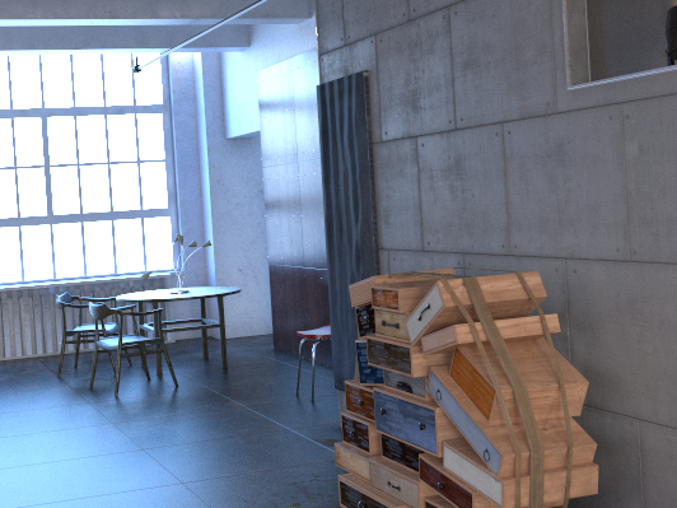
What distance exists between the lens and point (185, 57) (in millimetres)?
14213

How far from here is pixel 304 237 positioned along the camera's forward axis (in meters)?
11.6

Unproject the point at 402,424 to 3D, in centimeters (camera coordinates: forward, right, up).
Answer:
(556, 31, -83)

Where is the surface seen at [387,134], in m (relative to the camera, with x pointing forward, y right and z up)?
(7.20, 0.31, 0.76)

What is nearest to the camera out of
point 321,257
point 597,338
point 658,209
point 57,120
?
point 658,209

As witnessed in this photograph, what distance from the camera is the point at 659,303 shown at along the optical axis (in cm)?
485

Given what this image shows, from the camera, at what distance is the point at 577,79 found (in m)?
5.33

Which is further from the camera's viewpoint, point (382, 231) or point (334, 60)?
point (334, 60)

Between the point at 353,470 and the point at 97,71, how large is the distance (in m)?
8.98

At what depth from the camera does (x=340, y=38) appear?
778 centimetres

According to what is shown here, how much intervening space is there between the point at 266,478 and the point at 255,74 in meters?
6.79

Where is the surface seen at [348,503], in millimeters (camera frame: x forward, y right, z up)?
(6112, 50, -1342)

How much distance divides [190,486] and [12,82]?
816cm

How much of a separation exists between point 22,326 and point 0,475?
20.3ft

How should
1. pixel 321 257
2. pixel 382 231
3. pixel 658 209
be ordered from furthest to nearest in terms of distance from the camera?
pixel 321 257 > pixel 382 231 > pixel 658 209

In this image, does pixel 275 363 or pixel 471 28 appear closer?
pixel 471 28

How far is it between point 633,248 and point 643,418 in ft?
2.43

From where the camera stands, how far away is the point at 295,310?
1202 centimetres

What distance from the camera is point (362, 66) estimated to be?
24.5ft

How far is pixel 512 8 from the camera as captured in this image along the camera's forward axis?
572cm

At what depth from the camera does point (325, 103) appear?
804 centimetres

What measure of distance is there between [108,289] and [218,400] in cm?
441

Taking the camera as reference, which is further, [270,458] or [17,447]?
[17,447]
